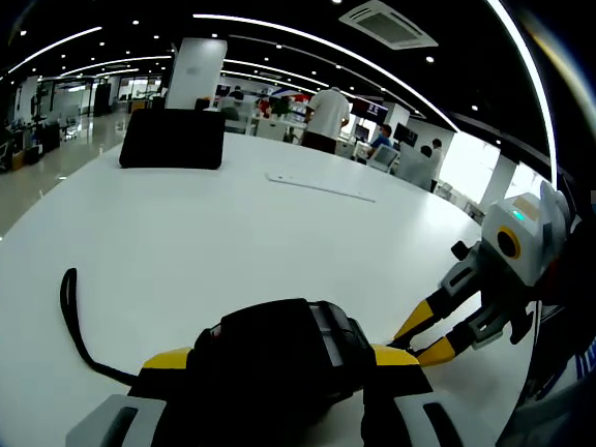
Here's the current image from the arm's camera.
Query: How far is the case at (281, 341) from me, looking through this camera, in centimeters?
Result: about 6.7 cm
Query: From the camera's point of view, how much farther is point (169, 100) than point (329, 91), in centimeters?
Result: about 136.6 cm
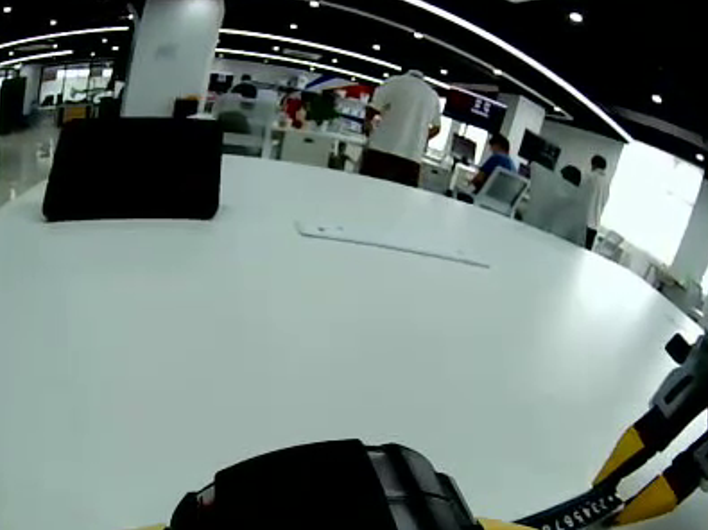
Query: How far is point (488, 242) from me, looking through this camera, in centimeters?
Result: about 70.7 cm
Query: From the camera's point of view, how much farther is point (208, 45) than point (328, 353), in centimeters?
Result: about 409.7 cm
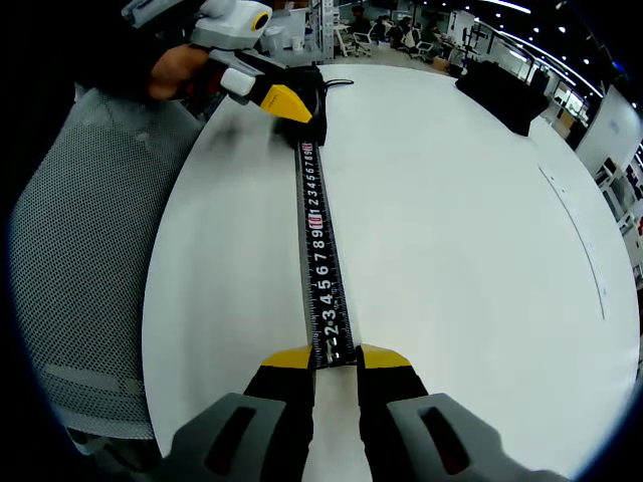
Query: How far is point (404, 298) from me, looking through this camera, in centimeters?
Result: about 14.1 cm
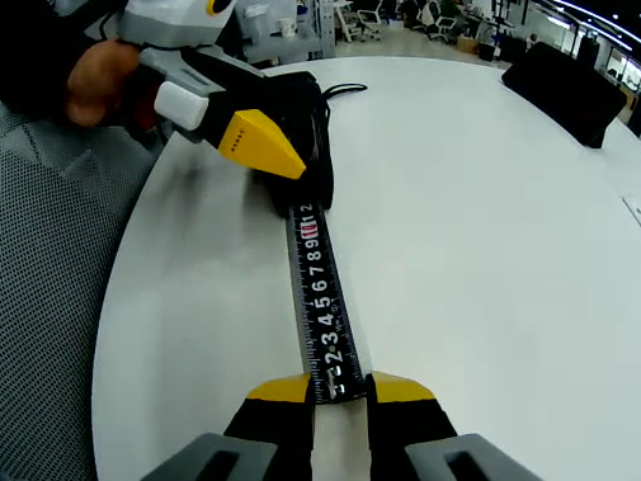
Query: How far is the dark blade at (319, 305) from me, looking through this camera, in centimeters?
Result: about 13.1 cm
